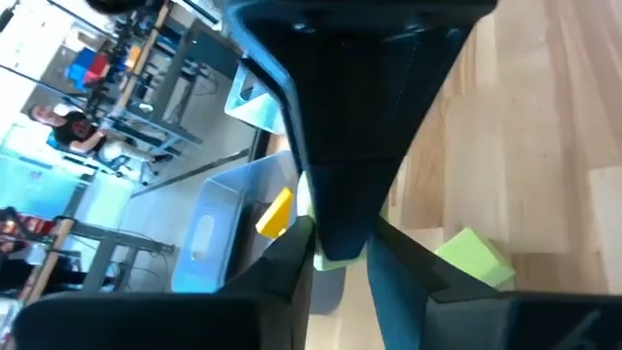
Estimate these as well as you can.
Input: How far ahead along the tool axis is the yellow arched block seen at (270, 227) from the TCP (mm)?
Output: 219 mm
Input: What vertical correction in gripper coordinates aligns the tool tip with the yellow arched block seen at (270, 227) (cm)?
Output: 11.8 cm down
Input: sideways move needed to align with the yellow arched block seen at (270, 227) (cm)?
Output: 5.9 cm left
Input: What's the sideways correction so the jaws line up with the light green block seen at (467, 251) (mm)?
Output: 85 mm right
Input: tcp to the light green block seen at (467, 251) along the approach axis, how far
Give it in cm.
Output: 6.9 cm
